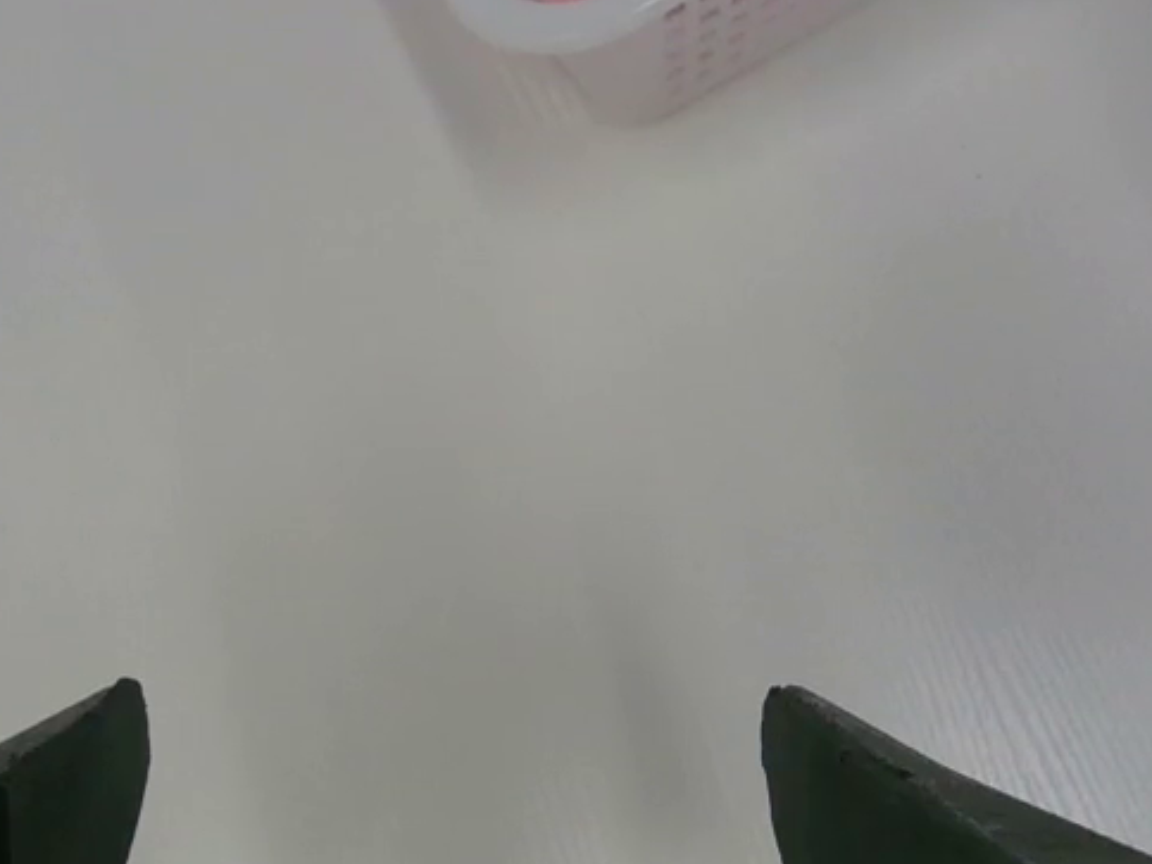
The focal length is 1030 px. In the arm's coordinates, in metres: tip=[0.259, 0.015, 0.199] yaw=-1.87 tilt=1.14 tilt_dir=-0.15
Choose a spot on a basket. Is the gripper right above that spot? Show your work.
Basket: pixel (636, 67)
Where the gripper would land: (644, 771)
Error right in the picture ~ 0.013 m
Error up in the picture ~ 0.214 m
Picture right, in the arm's axes = (cos(yaw), sin(yaw)) = (cos(-1.87), sin(-1.87)) = (-0.295, -0.956)
Picture up, in the arm's axes = (-sin(yaw), cos(yaw)) = (0.956, -0.295)
Move = error right * picture right + error up * picture up = 0.013 * (-0.295, -0.956) + 0.214 * (0.956, -0.295) = (0.201, -0.076) m
Target = tip + move = (0.259, 0.015) + (0.201, -0.076) = (0.460, -0.061) m
Length of the move = sqrt(0.201**2 + (-0.076)**2) = 0.215 m
Lined up (within 0.02 m)? 0.215 >= 0.02, so no
